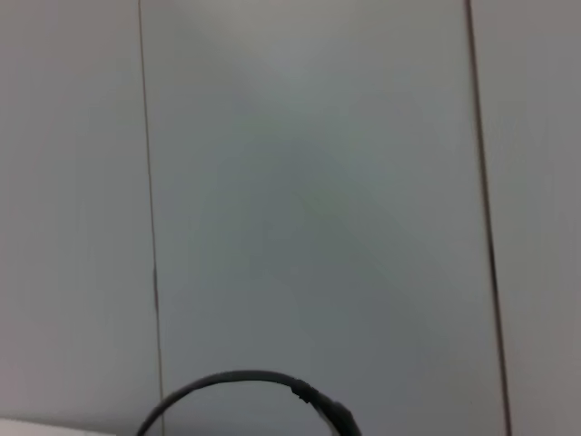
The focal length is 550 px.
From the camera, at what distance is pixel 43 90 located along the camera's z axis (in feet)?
2.477

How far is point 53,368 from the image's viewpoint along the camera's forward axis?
74.6 centimetres

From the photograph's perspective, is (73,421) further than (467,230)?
Yes

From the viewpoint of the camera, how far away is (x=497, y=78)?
50.1 centimetres

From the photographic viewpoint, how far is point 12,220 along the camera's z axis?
77.7cm

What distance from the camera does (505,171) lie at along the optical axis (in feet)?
1.634

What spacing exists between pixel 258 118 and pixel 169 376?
327mm

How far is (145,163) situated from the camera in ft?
2.250

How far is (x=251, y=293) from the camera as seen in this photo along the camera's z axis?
2.036 feet

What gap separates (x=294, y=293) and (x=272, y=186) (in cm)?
12.1

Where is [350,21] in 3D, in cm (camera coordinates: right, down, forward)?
(5.6, -20.4, 56.9)

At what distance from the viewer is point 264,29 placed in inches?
24.23

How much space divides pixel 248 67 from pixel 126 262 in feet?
0.939

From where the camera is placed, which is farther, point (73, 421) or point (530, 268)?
point (73, 421)

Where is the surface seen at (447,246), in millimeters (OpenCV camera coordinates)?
(144, 26, 526)

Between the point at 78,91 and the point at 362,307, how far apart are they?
47.1cm

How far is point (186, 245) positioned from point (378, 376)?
27.0cm

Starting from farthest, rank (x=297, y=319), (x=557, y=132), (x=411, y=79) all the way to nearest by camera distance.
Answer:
1. (x=297, y=319)
2. (x=411, y=79)
3. (x=557, y=132)

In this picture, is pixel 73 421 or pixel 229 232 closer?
pixel 229 232

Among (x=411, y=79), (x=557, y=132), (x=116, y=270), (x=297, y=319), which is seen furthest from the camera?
(x=116, y=270)

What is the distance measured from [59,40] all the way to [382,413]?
622 millimetres

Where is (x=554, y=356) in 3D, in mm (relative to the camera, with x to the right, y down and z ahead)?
(224, 119, 482)

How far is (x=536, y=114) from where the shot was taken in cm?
48.5
